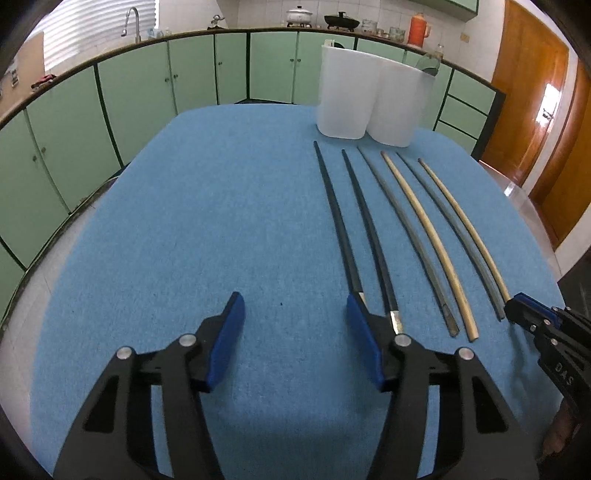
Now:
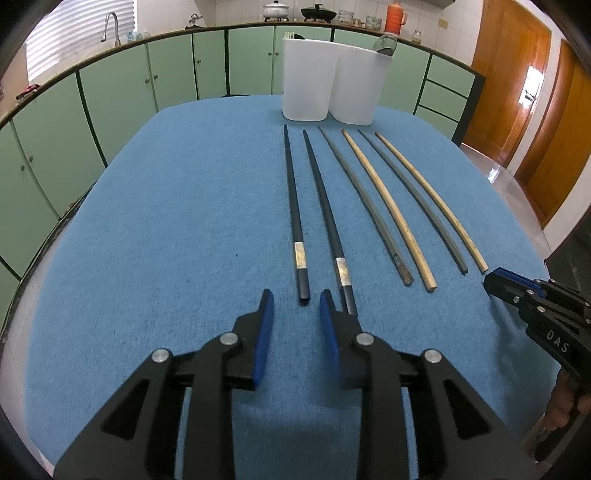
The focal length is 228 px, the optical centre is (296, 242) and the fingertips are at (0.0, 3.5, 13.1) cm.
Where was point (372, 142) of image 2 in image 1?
[413, 168]
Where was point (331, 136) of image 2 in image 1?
[372, 159]
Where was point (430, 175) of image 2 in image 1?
[469, 209]
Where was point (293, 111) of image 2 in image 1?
[330, 127]
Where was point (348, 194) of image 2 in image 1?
[396, 231]
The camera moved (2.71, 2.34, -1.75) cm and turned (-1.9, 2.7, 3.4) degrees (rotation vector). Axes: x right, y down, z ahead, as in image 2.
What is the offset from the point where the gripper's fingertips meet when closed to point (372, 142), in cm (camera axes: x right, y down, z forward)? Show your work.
Match in image 1: (413, 168)
Lens distortion: too large to triangulate
Estimated depth ≈ 26.7 cm
Right of the camera ≈ 10.0 cm
Down from the camera ≈ -13.2 cm
From the fingertips = (right, down, depth) - fingertips = (10.0, -13.2, 26.7) - (0.0, 3.5, 13.1) = (10.0, -16.7, 13.6) cm
Between the fingers? no
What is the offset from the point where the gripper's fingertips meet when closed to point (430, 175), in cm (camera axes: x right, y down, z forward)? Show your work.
Match in image 1: (469, 209)
Lens distortion: too large to triangulate
Estimated depth ≈ 23.5 cm
Right of the camera ≈ 16.4 cm
Down from the camera ≈ -8.2 cm
From the fingertips = (right, down, depth) - fingertips = (16.4, -8.2, 23.5) - (0.0, 3.5, 13.1) = (16.4, -11.7, 10.4) cm
Between the fingers? no
